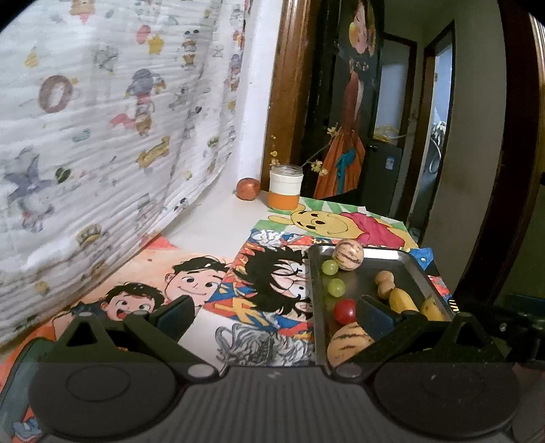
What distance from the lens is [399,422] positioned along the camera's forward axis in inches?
1.41

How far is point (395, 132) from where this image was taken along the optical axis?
2.182m

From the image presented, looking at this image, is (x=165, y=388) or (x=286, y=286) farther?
(x=286, y=286)

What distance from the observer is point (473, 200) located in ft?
3.299

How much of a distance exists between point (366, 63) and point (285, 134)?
89.8 centimetres

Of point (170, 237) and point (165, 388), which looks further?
point (170, 237)

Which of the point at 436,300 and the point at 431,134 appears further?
the point at 431,134

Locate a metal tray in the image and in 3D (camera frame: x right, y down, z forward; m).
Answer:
(413, 269), at (0.246, 0.060, 0.397)

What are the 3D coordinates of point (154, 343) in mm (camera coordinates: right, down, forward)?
(-39, 34, 69)

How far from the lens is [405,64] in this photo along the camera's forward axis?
1.881 m

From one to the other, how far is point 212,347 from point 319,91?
89.7cm

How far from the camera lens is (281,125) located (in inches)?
25.79

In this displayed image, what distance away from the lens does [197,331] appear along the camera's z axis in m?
0.239

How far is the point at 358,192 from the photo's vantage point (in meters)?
1.552

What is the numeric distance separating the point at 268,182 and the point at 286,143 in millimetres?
126

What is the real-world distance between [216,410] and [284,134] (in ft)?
2.298

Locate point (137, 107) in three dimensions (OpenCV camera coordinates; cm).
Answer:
(-16.1, -15.0, 23.5)

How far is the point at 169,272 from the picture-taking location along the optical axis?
0.338 meters
